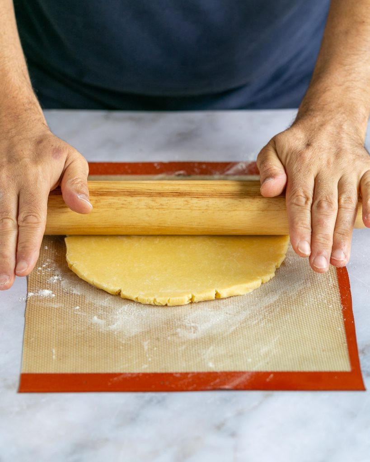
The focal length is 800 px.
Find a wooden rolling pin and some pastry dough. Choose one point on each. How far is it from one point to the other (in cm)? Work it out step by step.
Wooden rolling pin: at (172, 210), depth: about 76.4 cm
Pastry dough: at (174, 265), depth: about 75.7 cm
Offset across the image: about 5.2 cm
Depth offset = 76.4 - 75.7 = 0.7 cm
Straight-line distance = sqrt(offset across the image^2 + depth offset^2) = sqrt(5.2^2 + 0.7^2) = 5.2 cm
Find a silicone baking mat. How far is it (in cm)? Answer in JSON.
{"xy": [188, 333], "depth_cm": 70.7}
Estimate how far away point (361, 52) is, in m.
0.868
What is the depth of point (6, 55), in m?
0.843
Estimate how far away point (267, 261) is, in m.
0.766
